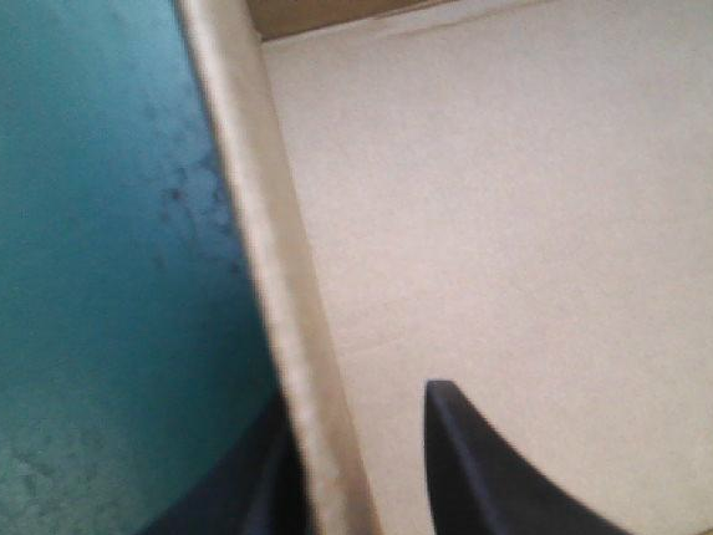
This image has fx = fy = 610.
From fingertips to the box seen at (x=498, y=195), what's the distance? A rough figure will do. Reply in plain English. Distance from the fingertips to the box seen at (x=498, y=195): 0.08 meters.
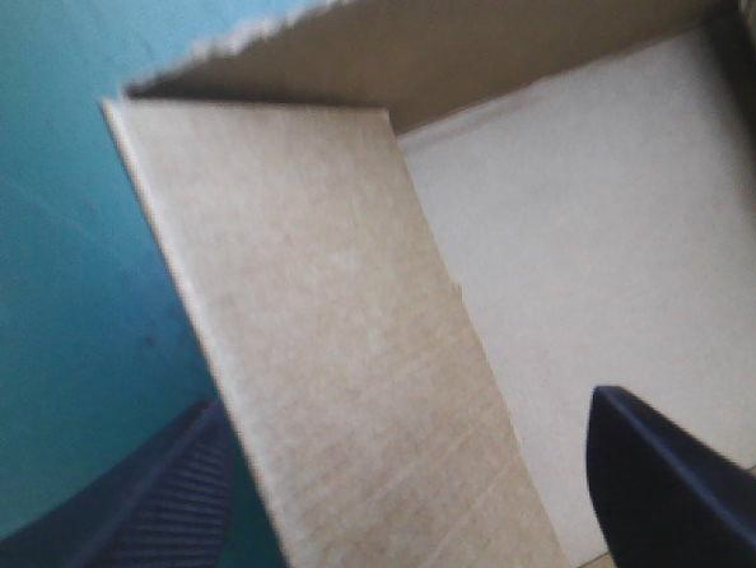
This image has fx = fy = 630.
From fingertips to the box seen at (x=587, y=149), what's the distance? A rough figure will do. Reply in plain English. Distance from the fingertips to the box seen at (x=587, y=149): 0.16 meters.
